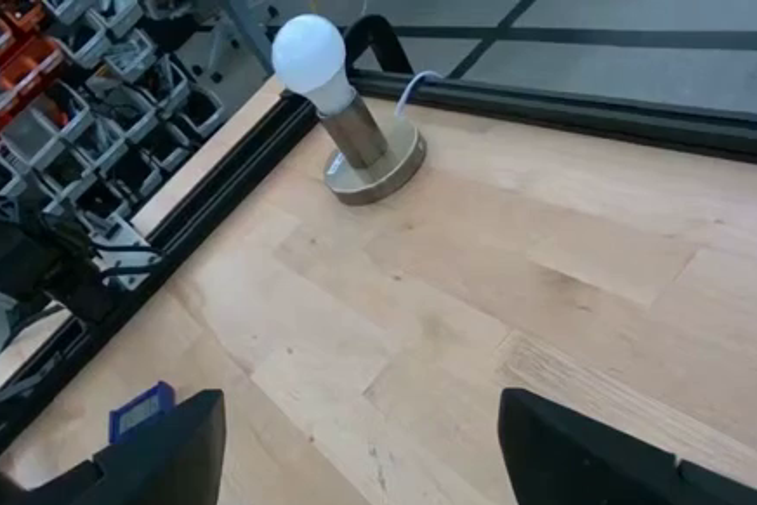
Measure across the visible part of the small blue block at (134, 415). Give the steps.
Actual span ≈ 6.8 cm
Opposite edges: (109, 431), (174, 390)
Span in the image = sqrt((174 - 109)^2 + (431 - 390)^2) = 77 px
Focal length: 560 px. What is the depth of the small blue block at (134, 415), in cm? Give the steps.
Distance from the camera = focal length * actual span / span in the image = 560 * 6.8 / 77 = 49.5 cm
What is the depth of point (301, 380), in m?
0.428
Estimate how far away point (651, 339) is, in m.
0.306
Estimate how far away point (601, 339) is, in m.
0.321
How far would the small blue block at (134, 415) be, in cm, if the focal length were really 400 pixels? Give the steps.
Distance from the camera = focal length * actual span / span in the image = 400 * 6.8 / 77 = 35.3 cm
